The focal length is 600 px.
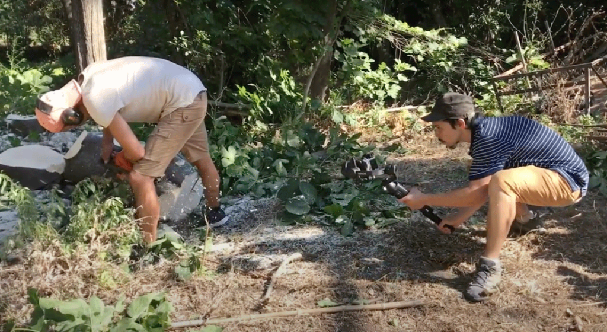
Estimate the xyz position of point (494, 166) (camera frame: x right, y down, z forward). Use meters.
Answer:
(0.98, 0.00, 3.08)

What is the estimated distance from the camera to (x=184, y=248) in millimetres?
3449

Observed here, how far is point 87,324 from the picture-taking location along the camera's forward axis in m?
2.59

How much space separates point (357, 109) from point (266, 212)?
3.51m

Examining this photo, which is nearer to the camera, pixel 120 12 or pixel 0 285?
pixel 0 285

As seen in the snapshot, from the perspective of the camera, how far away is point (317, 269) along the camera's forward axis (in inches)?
133

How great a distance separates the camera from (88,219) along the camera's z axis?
326cm

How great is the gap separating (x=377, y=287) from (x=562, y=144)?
1243mm

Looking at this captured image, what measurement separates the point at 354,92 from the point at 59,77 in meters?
4.50

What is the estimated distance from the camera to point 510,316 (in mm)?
2898

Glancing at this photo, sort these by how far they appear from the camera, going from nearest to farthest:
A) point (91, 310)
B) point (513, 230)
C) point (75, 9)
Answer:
point (91, 310)
point (513, 230)
point (75, 9)

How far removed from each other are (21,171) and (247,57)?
356 centimetres

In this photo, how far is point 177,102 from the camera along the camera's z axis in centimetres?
334

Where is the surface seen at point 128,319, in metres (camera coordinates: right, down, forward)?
(-0.78, 0.68, 2.66)

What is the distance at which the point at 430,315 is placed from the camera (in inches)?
114

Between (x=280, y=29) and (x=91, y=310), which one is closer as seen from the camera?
(x=91, y=310)

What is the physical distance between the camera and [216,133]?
567 centimetres

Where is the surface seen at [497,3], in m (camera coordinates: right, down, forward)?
(3.10, -2.60, 9.53)

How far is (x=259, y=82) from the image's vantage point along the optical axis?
723 centimetres

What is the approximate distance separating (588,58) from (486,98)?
1963 millimetres

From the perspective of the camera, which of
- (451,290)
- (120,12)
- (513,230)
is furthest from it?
(120,12)

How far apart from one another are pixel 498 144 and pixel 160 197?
87.8 inches

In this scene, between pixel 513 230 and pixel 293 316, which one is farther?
pixel 513 230
